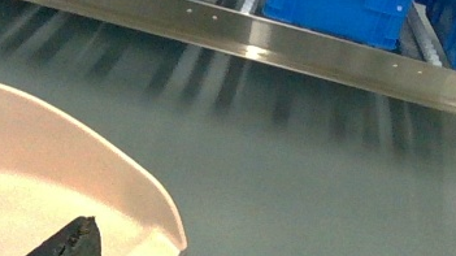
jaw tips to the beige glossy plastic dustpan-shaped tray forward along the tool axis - 6.1 in.
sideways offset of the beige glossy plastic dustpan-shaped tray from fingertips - 5.9 in left.
